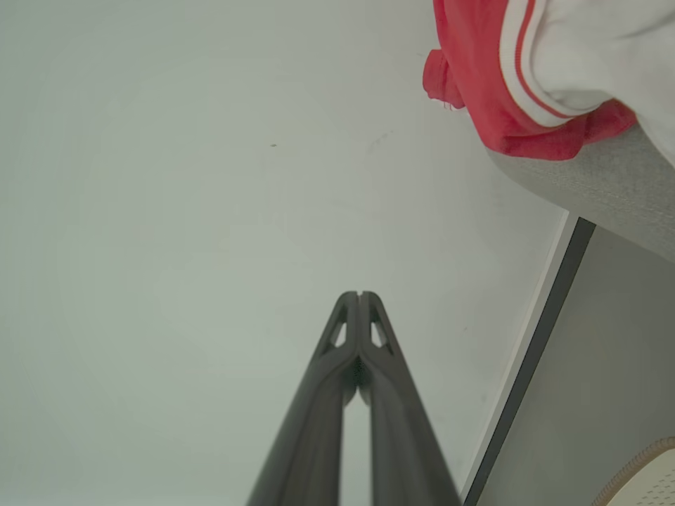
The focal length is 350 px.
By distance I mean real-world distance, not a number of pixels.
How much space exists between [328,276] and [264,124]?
0.900 ft

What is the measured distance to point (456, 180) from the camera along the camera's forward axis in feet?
1.883

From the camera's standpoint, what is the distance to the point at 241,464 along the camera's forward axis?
0.817 meters

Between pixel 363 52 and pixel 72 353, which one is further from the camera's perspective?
pixel 72 353

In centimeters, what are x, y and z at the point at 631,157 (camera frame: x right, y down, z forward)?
(16.3, -5.4, 17.9)

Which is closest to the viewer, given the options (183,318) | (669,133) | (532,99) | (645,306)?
(669,133)

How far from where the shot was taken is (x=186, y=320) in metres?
0.674

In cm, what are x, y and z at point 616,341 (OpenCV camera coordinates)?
(47.9, 15.2, 53.5)

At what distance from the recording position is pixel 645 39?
0.115m

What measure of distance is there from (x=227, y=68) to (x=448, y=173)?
0.373m

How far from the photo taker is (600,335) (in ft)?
1.870

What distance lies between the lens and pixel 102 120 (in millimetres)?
548

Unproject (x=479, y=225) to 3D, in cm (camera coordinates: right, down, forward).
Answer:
(25.2, -4.9, 60.2)

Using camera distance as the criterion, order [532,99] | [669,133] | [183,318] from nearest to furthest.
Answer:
1. [669,133]
2. [532,99]
3. [183,318]

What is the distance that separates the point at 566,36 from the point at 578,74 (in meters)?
0.018

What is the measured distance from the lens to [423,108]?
1.756 feet

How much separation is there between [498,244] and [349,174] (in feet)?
0.989

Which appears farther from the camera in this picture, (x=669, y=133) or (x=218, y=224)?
(x=218, y=224)

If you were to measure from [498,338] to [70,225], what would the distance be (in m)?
0.834

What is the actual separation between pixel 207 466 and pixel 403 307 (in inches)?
25.28

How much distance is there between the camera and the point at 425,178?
0.573 meters

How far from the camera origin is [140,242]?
24.35 inches

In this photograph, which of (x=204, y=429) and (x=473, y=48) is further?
(x=204, y=429)
